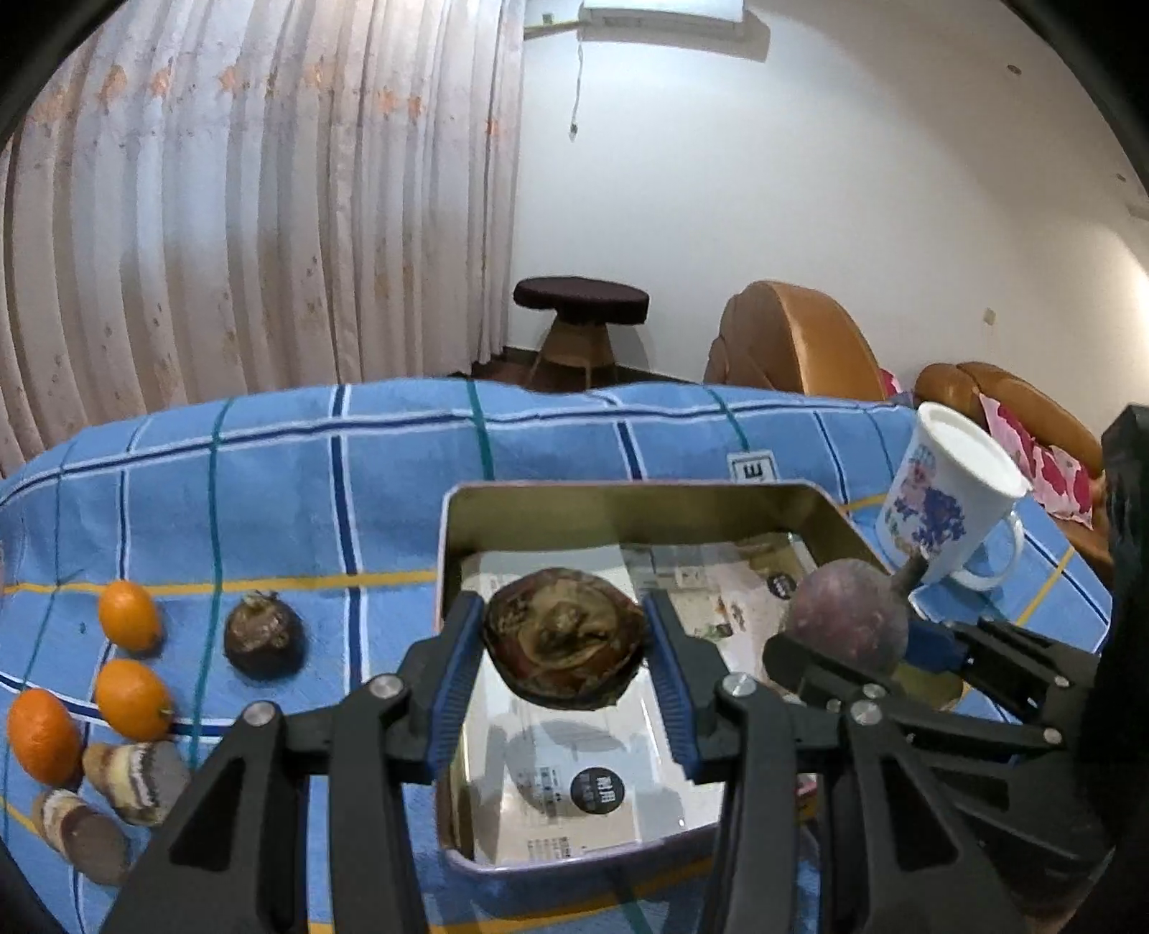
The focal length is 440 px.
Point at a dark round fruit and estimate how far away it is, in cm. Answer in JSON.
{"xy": [564, 634], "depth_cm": 9.9}
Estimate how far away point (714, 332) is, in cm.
217.1
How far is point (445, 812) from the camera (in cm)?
8.8
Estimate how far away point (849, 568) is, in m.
0.125
